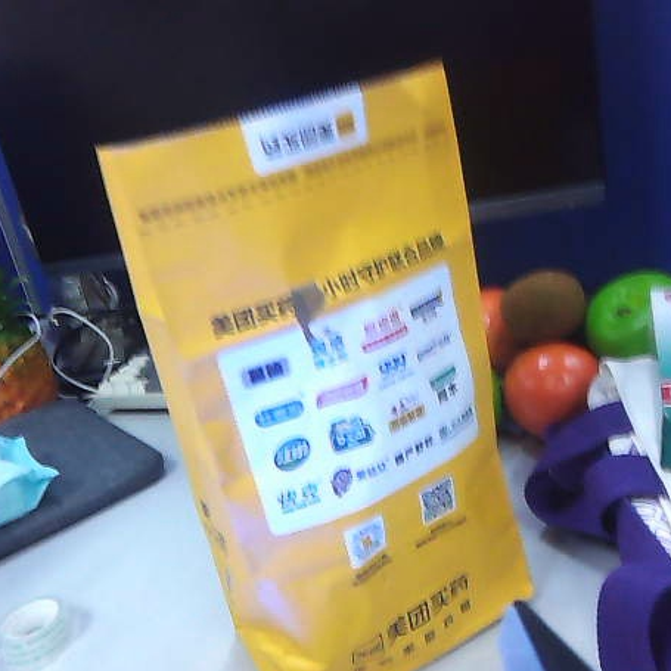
what's the side-to-side gap from the fingers to the tape at [33, 633]
Answer in millimetres.
=> Left 172 mm
Figure out whether the bag at [331, 400] lies left or right of the hand.
=> Right
How far away from the viewer does the tape at [33, 633] sit? Answer in millimetres.
=> Around 430 mm
How far in front of the tool tip does the bag at [331, 400] sit along the gripper's pointing direction, ignoring sideways offset? Answer in millimetres.
=> Around 159 mm
